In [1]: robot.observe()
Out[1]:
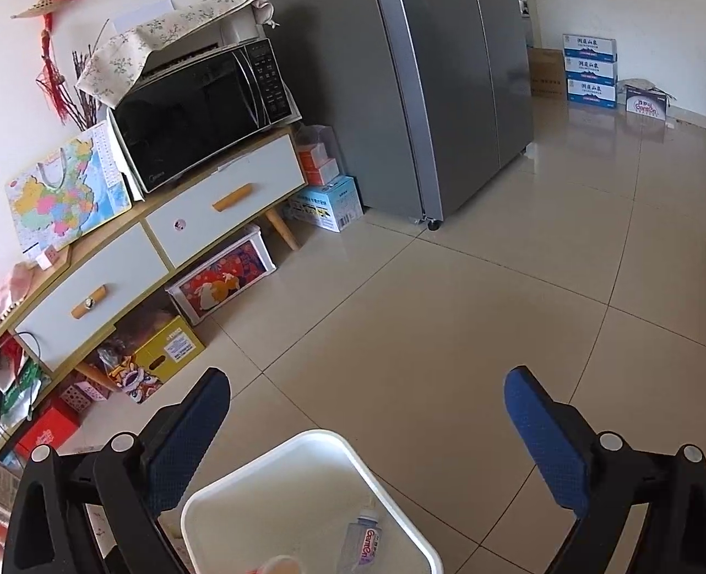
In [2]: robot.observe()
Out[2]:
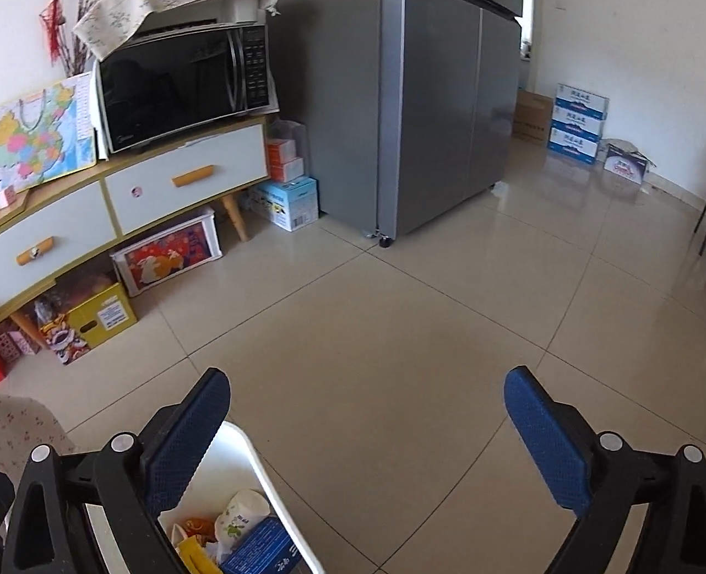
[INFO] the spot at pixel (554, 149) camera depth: 84.0 inches.
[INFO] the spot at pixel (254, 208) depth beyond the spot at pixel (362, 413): 24.1 inches.
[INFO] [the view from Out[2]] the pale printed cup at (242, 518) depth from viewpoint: 14.3 inches.
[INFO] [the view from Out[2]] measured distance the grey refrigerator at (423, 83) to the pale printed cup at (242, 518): 39.1 inches.
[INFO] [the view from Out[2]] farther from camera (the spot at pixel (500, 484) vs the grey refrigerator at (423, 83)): The grey refrigerator at (423, 83).
